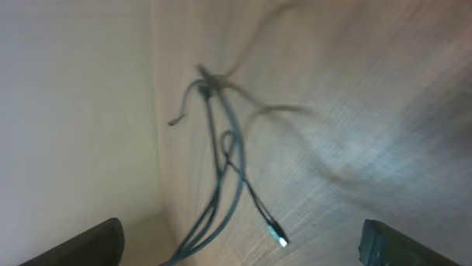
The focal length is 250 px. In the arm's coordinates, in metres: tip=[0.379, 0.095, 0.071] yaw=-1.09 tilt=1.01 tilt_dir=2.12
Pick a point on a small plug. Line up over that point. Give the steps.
Small plug: at (275, 229)
Spot straight below the gripper: (375, 168)
Error right in the image ≈ -0.077 m
Error up in the image ≈ -0.117 m
Image right, in the arm's axes = (cos(yaw), sin(yaw)) = (cos(-1.09), sin(-1.09)) = (0.462, -0.887)
Image up, in the arm's axes = (-sin(yaw), cos(yaw)) = (0.887, 0.462)
Move = error right × image right + error up × image up = -0.077 × (0.462, -0.887) + (-0.117) × (0.887, 0.462) = (-0.139, 0.014) m
Goal = tip + move = (0.379, 0.095) + (-0.139, 0.014) = (0.240, 0.109) m
Length of the move = √((-0.139)² + 0.014²) = 0.140 m
Lined up before the move (within 0.02 m)? 0.140 ≥ 0.02, so no
